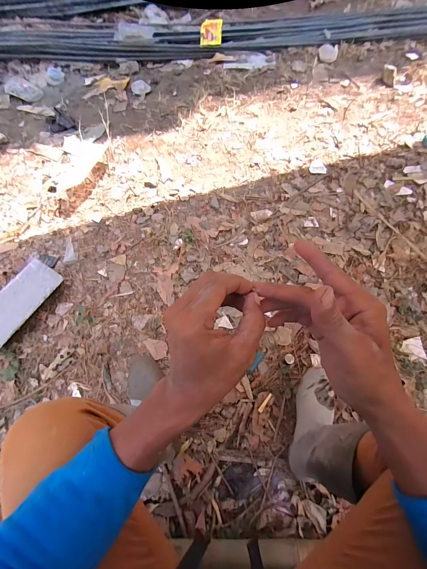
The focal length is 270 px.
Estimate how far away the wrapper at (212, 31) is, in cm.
126.0
